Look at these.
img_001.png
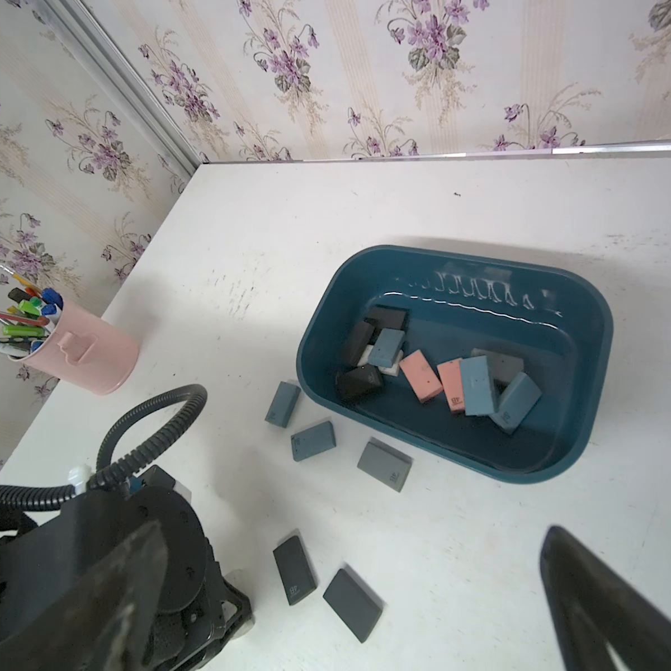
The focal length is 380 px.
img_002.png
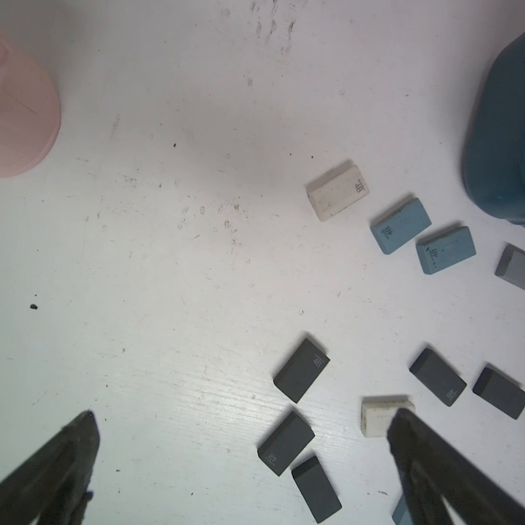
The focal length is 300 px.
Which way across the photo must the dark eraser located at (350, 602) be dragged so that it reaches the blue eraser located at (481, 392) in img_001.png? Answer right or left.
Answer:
Right.
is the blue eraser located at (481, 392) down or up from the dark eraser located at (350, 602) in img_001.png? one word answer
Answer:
Up.
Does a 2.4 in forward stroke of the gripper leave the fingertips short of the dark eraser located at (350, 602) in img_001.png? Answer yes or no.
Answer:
Yes.
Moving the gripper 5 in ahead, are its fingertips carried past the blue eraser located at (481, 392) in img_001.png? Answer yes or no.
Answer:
No.
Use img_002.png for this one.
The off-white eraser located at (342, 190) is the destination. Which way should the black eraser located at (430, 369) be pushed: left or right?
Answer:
Left.
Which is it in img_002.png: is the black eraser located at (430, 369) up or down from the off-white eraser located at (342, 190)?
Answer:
Down.
